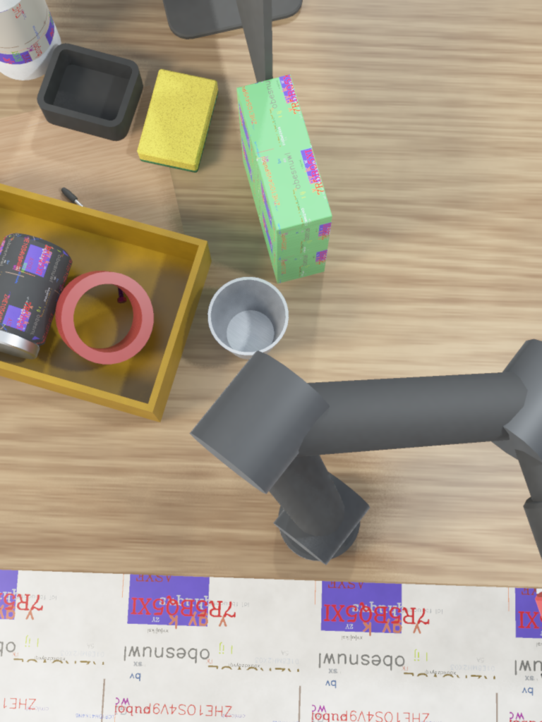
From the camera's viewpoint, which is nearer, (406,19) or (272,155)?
(272,155)

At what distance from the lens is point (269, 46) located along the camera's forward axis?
1.012m

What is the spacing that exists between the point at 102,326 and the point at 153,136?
23.3 cm

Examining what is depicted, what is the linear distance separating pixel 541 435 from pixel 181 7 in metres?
0.778

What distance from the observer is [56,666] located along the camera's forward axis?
5.823ft

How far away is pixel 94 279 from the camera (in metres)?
1.137

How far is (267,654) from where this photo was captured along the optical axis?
1776 mm

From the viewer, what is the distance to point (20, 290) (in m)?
1.140

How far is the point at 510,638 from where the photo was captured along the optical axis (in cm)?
177.7

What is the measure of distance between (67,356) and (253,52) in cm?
40.1

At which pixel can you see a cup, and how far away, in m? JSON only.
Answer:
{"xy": [248, 316], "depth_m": 1.213}

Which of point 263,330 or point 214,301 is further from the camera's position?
point 263,330

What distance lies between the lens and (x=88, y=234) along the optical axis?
1235 mm

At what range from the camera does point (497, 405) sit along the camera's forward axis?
765mm

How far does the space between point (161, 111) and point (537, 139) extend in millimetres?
453

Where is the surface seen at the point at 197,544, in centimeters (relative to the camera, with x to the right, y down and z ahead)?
(-8.1, 20.5, 116.5)

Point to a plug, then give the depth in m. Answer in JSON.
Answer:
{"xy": [70, 196], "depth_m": 1.239}

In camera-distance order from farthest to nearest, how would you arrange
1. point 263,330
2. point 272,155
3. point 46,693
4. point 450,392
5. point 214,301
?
1. point 46,693
2. point 263,330
3. point 214,301
4. point 272,155
5. point 450,392

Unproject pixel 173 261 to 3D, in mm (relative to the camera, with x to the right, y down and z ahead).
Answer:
(-114, -116, 1228)
